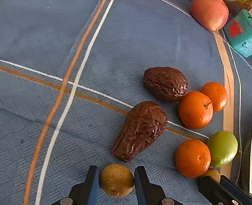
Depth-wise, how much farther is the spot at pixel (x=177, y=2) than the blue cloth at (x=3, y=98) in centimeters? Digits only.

15.8

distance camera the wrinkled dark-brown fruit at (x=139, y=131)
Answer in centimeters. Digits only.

12.3

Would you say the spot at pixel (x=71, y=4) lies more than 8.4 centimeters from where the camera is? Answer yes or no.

Yes.

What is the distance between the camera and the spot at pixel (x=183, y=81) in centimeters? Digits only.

15.2

